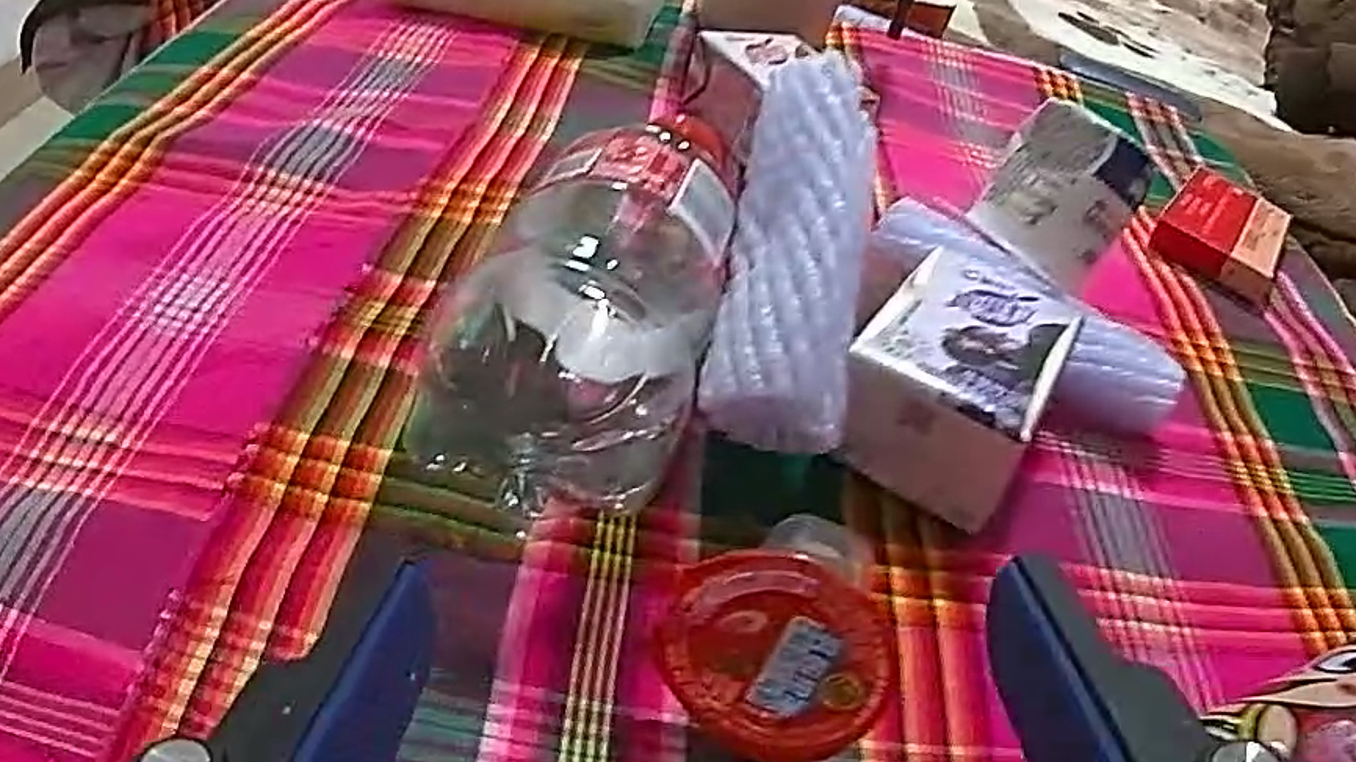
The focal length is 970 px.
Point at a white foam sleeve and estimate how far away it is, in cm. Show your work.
Location: (793, 257)
Edges: (731, 244), (860, 259)
Apparent size = sqrt((860 - 731)^2 + (259 - 244)^2) = 130 px
Real size ≈ 3.1 cm
Distance from the camera = focal length * real size / apparent size = 970 * 3.1 / 130 = 23.1 cm
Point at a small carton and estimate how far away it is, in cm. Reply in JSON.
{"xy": [965, 374], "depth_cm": 22.9}
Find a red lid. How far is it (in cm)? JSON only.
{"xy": [777, 656], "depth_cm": 16.4}
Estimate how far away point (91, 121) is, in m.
0.302
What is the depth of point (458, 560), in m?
0.196
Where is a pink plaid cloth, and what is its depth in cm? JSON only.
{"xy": [127, 335], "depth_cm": 22.2}
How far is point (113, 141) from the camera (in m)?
0.291
